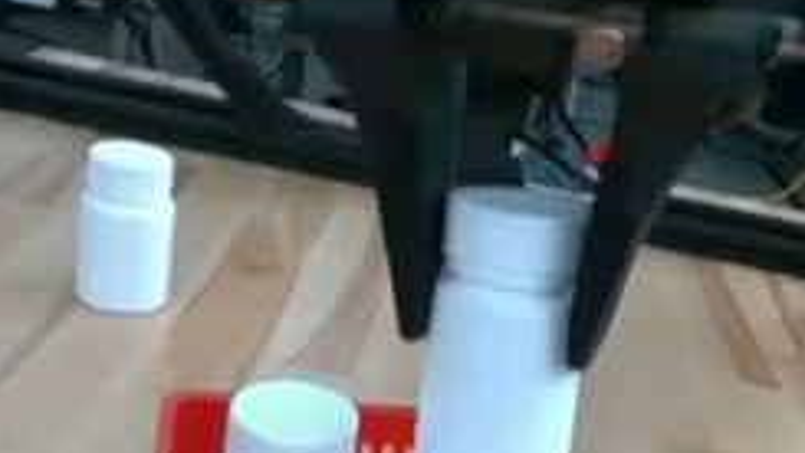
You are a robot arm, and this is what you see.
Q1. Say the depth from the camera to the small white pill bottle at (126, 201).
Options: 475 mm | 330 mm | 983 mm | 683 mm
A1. 475 mm

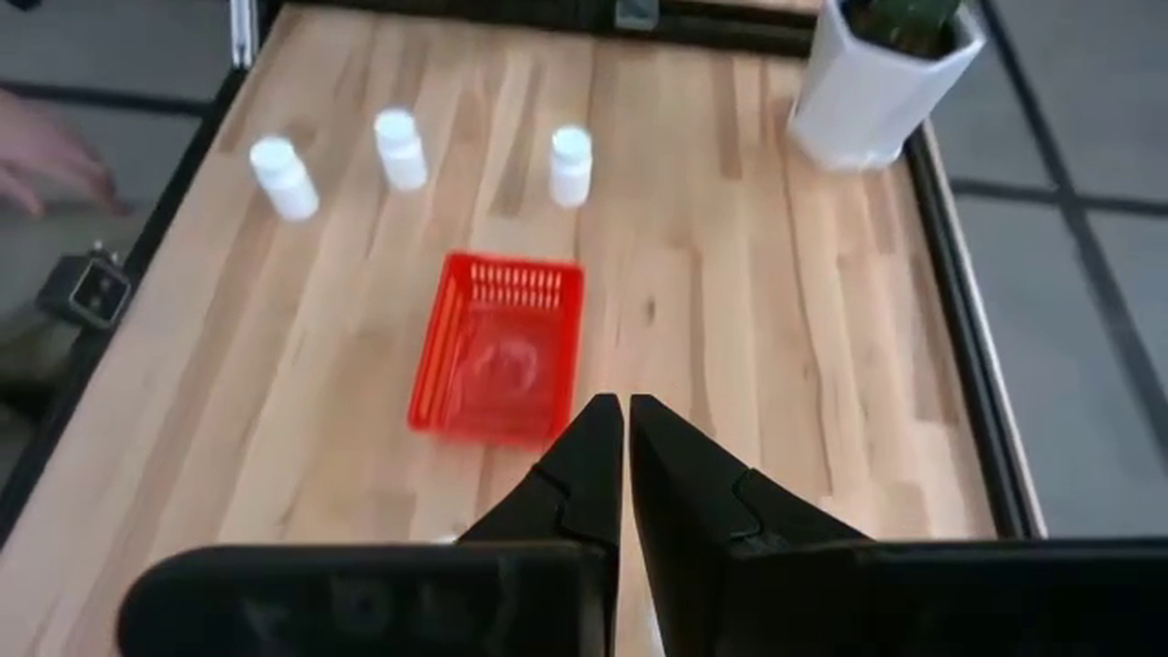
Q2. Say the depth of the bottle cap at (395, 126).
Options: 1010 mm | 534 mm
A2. 534 mm

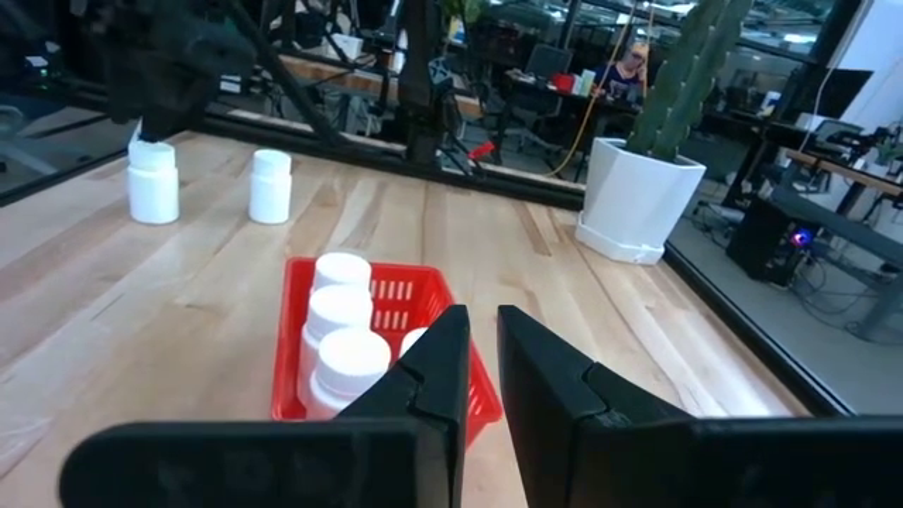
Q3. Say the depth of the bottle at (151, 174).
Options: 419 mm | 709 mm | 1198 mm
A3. 419 mm

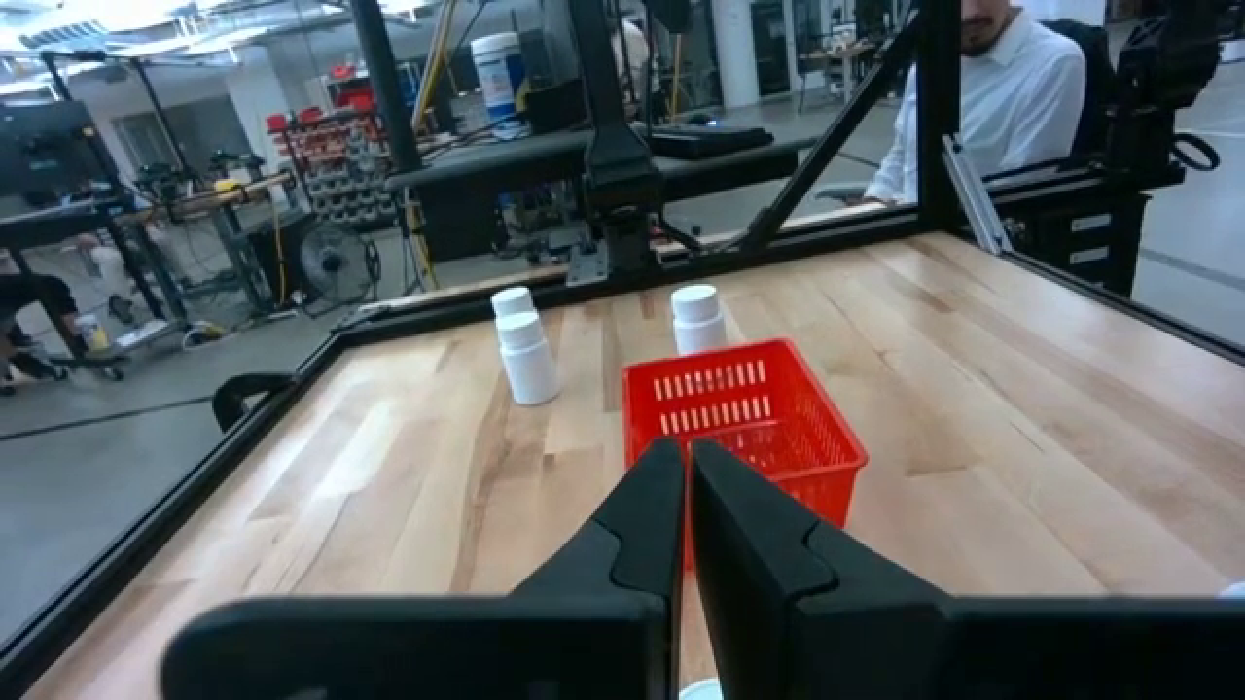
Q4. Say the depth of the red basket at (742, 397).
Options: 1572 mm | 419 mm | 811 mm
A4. 419 mm

